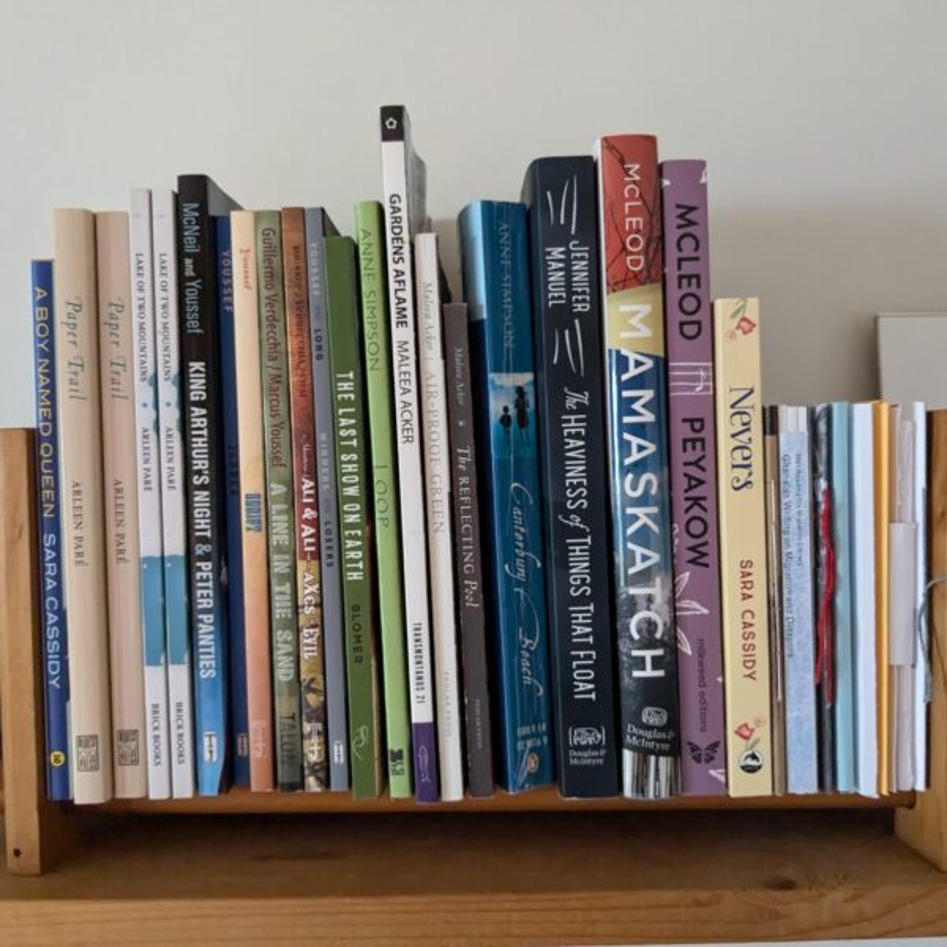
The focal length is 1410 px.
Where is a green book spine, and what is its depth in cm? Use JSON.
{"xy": [384, 494], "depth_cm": 50.5}
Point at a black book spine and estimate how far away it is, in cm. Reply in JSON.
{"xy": [575, 471], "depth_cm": 50.5}
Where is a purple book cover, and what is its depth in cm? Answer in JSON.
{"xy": [695, 474], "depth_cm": 50.4}
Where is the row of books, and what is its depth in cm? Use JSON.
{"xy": [456, 505], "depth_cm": 51.0}
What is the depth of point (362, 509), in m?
0.51
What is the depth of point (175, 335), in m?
0.52
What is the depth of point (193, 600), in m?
0.52
